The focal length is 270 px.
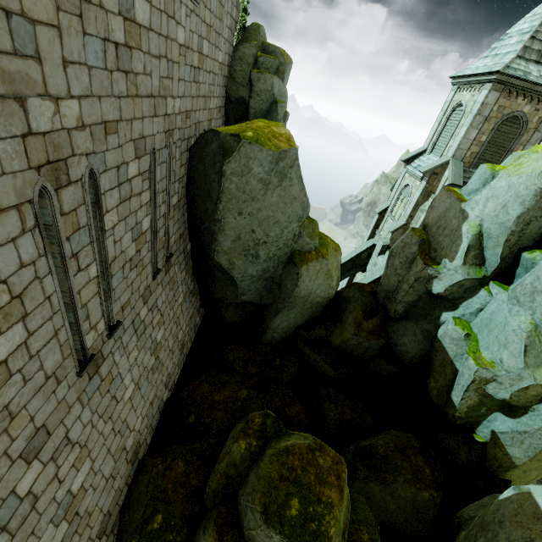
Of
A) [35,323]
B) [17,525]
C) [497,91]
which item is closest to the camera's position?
[35,323]

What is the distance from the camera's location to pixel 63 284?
14.0ft

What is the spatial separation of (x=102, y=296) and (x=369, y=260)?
21477 millimetres

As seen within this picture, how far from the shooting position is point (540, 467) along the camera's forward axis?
840 cm

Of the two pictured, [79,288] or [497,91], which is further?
[497,91]

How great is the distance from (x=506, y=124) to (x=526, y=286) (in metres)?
16.0

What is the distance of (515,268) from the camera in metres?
8.58

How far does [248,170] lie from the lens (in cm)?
725

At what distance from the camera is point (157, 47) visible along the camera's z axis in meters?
5.27

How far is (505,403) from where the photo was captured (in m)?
8.50

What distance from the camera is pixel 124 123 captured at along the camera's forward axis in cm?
477

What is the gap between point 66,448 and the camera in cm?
500

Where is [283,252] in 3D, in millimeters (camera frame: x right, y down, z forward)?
(432, -641, 9539)

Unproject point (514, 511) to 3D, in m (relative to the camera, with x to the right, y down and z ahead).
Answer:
(4.58, 4.54, 5.10)

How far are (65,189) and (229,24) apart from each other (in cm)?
976

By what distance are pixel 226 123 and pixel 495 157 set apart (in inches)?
731

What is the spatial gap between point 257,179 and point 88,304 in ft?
16.4

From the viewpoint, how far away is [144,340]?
7695mm

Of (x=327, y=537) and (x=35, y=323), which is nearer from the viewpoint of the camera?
(x=35, y=323)

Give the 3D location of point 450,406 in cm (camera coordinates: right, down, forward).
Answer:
(627, 476, 948)

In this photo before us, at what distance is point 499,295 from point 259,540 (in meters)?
9.25

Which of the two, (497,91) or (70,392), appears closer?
(70,392)

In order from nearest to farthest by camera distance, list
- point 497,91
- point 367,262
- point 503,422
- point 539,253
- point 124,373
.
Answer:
point 124,373
point 539,253
point 503,422
point 497,91
point 367,262
